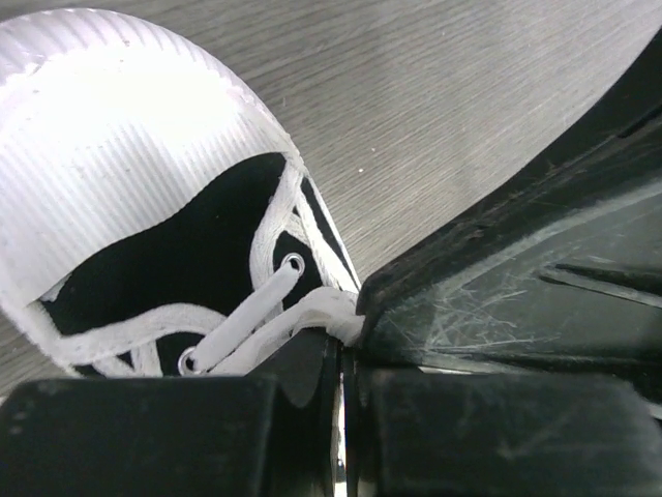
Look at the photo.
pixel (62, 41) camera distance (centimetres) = 9.7
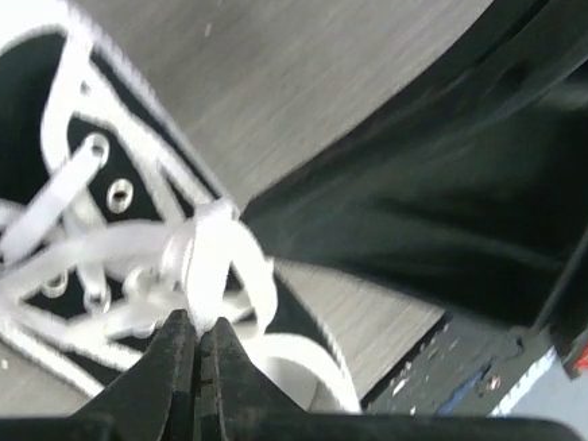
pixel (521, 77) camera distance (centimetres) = 12.0
